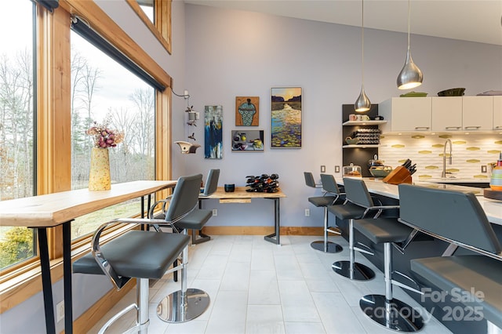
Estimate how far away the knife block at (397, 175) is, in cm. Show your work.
Endpoints: (383, 179), (411, 176)
Actual size ≈ 31.8 cm
Size in the image = √((411 - 383)² + (179 - 176)²) = 28 px
Focal length ≈ 210 px
Distance from the camera = focal length · actual size / size in the image = 210 · 31.8 / 28 = 238.5 cm
